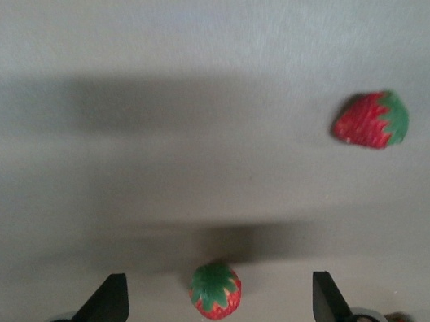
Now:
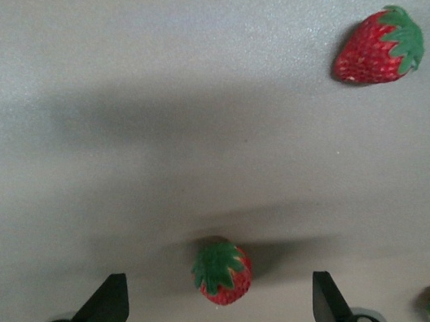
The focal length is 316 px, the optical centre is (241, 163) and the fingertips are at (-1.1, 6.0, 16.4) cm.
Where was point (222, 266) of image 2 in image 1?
[218, 286]
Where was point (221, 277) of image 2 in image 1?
[216, 296]
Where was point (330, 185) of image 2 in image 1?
[316, 223]
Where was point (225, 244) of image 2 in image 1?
[222, 267]
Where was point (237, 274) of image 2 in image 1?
[230, 294]
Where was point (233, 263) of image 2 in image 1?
[227, 284]
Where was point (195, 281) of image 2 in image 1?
[192, 297]
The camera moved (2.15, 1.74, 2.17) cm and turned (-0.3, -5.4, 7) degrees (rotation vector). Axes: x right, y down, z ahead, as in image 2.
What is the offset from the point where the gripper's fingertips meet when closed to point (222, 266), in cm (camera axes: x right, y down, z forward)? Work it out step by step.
Same point in image 1: (218, 286)
Lens distortion: small
With the camera's turn undone = (218, 286) rotated by (0.3, 5.4, -7) degrees = (263, 284)
Shift in x = 263 - 222 = 41 px
Pixels from centre = 263 - 241 = 22 px
Depth = (focal length · move right - pixels from centre · move ahead) / shift = (316 · 2.15 - 22 · 2.17) / 41 = (679.4 - 47.74) / 41 = 631.66 / 41 = 15.4 cm
Right of the camera = (x - centre x) · depth / focal length = (222 - 241) · 15.4 / 316 = -0.9 cm
Down from the camera = (y - centre y) · depth / focal length = (266 - 163) · 15.4 / 316 = 5.0 cm
From the fingertips = (right, down, depth) - fingertips = (-0.9, 5.0, 15.4) - (-1.1, 6.0, 16.4) = (0.2, -1.0, -1.0) cm
Would the fingertips close on that exact spot? maybe
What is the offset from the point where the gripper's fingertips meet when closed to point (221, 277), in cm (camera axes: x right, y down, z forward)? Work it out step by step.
Same point in image 1: (216, 296)
Lens distortion: small
With the camera's turn undone = (216, 296) rotated by (0.3, 5.4, -7) degrees = (262, 294)
Shift in x = 262 - 221 = 41 px
Pixels from centre = 262 - 241 = 21 px
Depth = (focal length · move right - pixels from centre · move ahead) / shift = (316 · 2.15 - 21 · 2.17) / 41 = (679.4 - 45.57) / 41 = 633.83 / 41 = 15.5 cm
Right of the camera = (x - centre x) · depth / focal length = (221 - 241) · 15.5 / 316 = -1.0 cm
Down from the camera = (y - centre y) · depth / focal length = (277 - 163) · 15.5 / 316 = 5.6 cm
From the fingertips = (right, down, depth) - fingertips = (-1.0, 5.6, 15.5) - (-1.1, 6.0, 16.4) = (0.1, -0.4, -0.9) cm
Would the fingertips close on that exact spot? yes
